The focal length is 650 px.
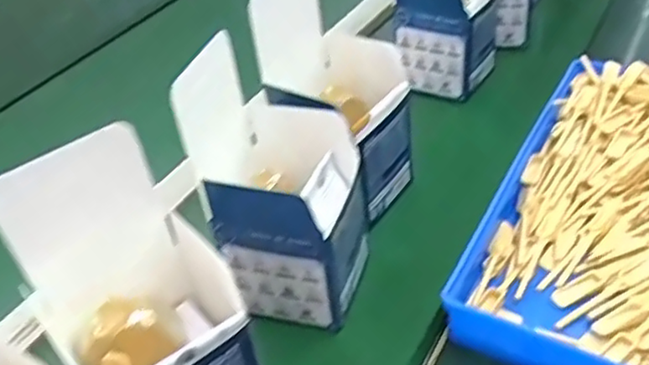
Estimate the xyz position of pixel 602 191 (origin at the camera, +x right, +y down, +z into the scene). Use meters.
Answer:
(0.205, 0.006, 0.478)

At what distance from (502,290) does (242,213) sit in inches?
7.09

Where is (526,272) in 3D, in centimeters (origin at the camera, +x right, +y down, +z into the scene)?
(13.7, 6.1, 44.0)

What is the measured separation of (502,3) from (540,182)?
0.273 metres

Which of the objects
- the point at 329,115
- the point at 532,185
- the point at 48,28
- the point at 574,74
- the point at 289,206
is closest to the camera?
the point at 289,206

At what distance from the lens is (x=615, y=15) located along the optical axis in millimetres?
810

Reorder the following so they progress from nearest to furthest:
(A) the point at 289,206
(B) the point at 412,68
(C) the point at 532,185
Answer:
1. (A) the point at 289,206
2. (C) the point at 532,185
3. (B) the point at 412,68

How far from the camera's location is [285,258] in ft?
1.342

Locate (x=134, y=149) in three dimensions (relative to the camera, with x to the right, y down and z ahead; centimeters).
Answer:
(-10.0, -1.8, 34.3)

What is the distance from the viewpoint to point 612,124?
1.679ft

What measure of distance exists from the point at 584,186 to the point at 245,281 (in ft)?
0.851

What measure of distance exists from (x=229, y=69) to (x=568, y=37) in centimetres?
56.8

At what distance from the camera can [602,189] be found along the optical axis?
47.8 centimetres

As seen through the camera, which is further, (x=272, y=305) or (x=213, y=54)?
(x=272, y=305)

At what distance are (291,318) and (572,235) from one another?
0.674 ft

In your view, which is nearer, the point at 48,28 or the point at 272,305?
the point at 272,305

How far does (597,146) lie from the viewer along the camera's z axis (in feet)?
1.650

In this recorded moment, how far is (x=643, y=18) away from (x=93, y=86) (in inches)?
28.83

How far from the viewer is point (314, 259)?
39.9 cm

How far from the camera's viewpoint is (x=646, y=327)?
40.0 cm

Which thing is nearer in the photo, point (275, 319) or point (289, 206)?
point (289, 206)

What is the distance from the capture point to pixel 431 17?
0.603m

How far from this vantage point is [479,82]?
655 millimetres
